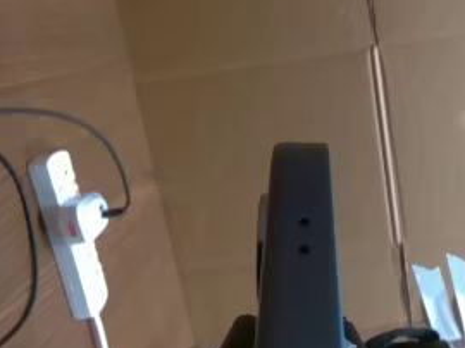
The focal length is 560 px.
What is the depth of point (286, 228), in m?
0.094
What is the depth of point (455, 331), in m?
1.113
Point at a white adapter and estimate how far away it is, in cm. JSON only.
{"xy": [73, 211], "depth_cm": 63.8}
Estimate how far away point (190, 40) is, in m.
0.992
